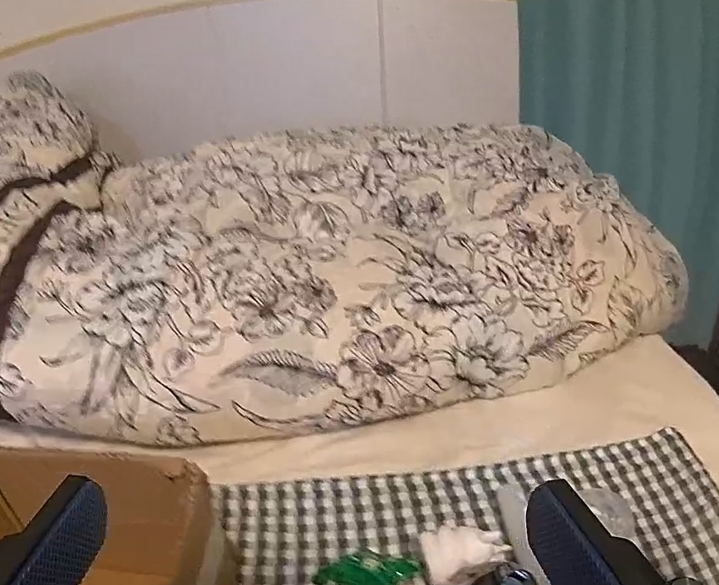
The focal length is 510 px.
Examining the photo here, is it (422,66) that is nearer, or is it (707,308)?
(422,66)

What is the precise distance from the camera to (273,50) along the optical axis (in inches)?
43.43

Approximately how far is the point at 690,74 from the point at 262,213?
132.2 centimetres

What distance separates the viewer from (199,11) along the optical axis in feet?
3.440

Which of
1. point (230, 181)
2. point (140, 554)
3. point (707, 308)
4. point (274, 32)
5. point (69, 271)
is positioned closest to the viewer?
point (140, 554)

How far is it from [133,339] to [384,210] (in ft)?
1.343

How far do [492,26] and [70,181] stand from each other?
98.6 centimetres

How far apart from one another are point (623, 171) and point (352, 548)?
1.294 meters

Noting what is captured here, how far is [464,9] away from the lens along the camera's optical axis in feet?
3.533

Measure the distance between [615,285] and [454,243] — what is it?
238 millimetres

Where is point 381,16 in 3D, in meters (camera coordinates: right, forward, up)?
(0.062, 1.083, 0.649)

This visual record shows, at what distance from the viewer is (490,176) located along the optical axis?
0.756 meters

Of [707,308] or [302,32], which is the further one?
[707,308]

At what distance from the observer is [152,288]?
55.3cm

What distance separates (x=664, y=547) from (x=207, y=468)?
1.595ft

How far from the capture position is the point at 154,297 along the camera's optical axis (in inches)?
21.56

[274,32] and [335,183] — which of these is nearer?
[335,183]

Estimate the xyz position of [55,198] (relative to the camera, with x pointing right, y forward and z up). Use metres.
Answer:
(-0.438, 0.647, 0.147)

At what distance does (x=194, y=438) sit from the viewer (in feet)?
1.750

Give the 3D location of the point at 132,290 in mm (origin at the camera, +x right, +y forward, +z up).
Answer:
(-257, 545, 5)

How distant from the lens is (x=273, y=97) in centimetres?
115.0

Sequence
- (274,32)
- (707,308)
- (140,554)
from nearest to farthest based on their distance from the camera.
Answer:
(140,554), (274,32), (707,308)

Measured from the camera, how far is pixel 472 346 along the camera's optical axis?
581 millimetres
